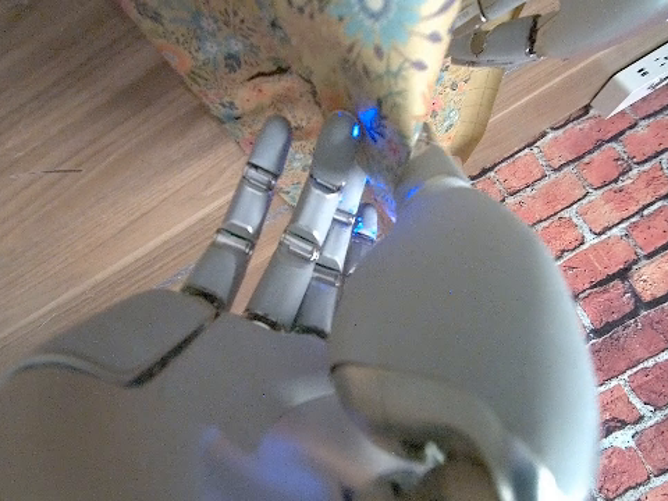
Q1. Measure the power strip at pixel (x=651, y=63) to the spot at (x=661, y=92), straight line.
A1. 119 millimeters

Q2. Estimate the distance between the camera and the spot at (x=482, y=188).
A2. 623 millimeters

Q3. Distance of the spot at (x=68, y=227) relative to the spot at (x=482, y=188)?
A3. 640 millimeters

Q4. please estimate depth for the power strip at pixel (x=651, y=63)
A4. 542 millimeters

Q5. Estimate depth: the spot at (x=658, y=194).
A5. 569 millimeters

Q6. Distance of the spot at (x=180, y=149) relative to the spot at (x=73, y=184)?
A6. 77 millimeters

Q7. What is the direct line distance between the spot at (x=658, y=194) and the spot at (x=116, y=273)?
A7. 878 millimeters

